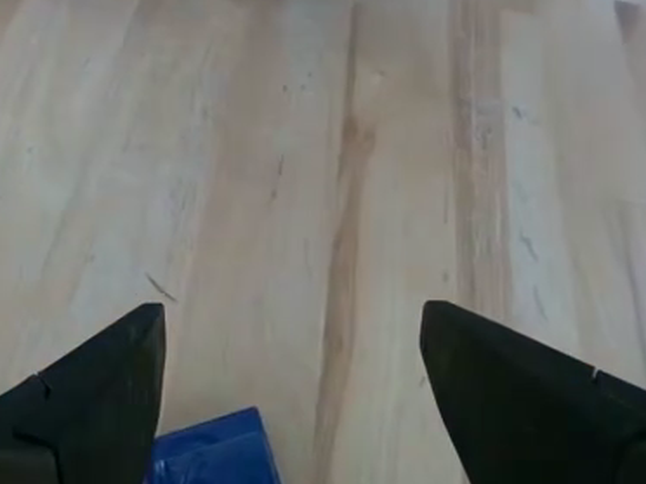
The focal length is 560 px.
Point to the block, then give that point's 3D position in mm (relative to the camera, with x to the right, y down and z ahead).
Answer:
(221, 469), at (-26, 59, 144)

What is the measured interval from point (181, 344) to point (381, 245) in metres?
0.08

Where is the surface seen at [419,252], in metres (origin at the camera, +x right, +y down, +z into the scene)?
(0.034, 0.004, 0.211)

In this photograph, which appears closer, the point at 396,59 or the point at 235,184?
the point at 235,184

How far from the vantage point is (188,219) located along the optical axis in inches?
7.44

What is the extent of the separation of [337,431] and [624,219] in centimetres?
15.3

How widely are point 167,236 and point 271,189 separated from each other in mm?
42

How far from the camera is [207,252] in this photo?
0.19 m

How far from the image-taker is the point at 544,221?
0.771 feet

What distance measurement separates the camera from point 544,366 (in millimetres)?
81

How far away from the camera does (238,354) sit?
17.5 centimetres

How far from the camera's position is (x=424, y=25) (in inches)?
10.52

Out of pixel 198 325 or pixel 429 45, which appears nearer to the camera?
pixel 198 325

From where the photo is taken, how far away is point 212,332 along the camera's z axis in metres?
0.17

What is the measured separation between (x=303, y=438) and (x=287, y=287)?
1.88 inches

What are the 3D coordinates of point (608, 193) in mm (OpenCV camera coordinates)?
(117, -20, 252)

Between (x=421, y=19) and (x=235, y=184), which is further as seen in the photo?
(x=421, y=19)

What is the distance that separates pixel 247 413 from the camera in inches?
6.01
